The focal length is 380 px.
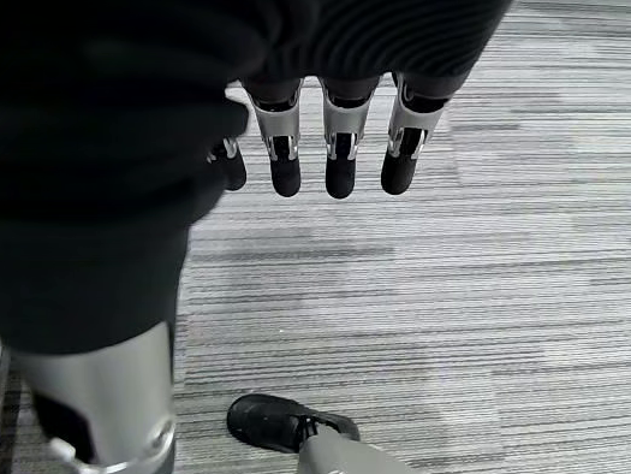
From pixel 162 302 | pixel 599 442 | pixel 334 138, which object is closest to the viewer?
pixel 162 302

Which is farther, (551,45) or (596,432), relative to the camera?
(551,45)

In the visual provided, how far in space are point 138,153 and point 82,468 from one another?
0.061 metres

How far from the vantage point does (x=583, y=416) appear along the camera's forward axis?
55.0cm

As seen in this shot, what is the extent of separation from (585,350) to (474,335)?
176mm

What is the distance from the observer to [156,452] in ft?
0.239

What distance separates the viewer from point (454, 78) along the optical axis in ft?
0.314

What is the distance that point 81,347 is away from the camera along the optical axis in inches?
2.11

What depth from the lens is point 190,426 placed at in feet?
1.681

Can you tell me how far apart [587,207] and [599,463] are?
407 millimetres

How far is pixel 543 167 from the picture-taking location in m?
0.693

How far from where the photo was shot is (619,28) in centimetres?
81.8

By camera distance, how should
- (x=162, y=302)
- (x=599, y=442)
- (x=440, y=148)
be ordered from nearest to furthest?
(x=162, y=302) < (x=599, y=442) < (x=440, y=148)

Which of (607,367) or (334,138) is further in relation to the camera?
(607,367)

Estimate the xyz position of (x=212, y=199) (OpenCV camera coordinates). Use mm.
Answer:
(-18, -6, 66)

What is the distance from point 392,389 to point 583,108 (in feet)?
2.081

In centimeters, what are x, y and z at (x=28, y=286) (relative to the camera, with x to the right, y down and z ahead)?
(-3.6, 0.6, 4.7)

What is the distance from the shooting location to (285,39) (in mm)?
64

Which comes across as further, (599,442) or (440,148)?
(440,148)

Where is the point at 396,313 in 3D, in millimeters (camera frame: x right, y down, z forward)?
(125, 119, 585)

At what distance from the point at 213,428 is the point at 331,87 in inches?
20.77

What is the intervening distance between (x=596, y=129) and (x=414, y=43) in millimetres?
838

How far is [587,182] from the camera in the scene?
68.9 cm
